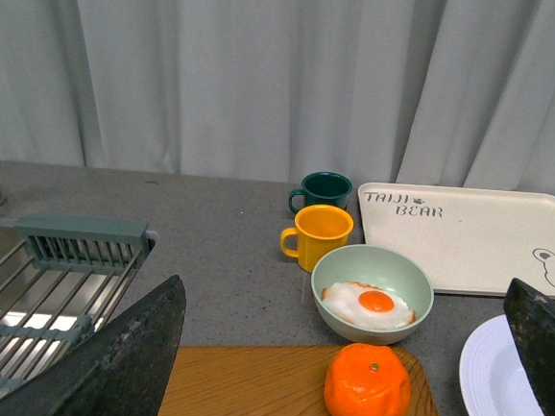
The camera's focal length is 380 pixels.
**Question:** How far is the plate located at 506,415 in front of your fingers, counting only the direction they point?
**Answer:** 5.2in

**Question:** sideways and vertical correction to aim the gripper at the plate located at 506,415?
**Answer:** right 6.8in, down 10.4in

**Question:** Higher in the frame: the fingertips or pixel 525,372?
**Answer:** the fingertips

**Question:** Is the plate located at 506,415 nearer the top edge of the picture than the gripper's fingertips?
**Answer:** no

